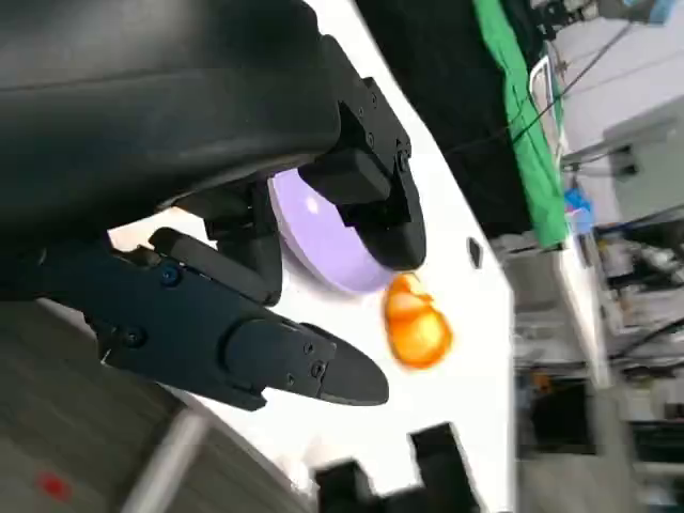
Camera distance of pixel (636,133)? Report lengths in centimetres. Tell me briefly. Measured from the camera, pixel (636,133) is 140.0 cm away.
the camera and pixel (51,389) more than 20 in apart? Yes.
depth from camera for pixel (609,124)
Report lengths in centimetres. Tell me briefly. The distance between the lens and pixel (609,124) is 205.2 cm.
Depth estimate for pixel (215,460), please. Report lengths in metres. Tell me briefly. The camera sees pixel (215,460) at a depth of 1.079 m.
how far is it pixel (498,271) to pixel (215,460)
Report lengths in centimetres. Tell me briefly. The Euclidean distance from pixel (498,271) to pixel (215,460) measures 84.7 cm.
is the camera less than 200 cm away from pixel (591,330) Yes.
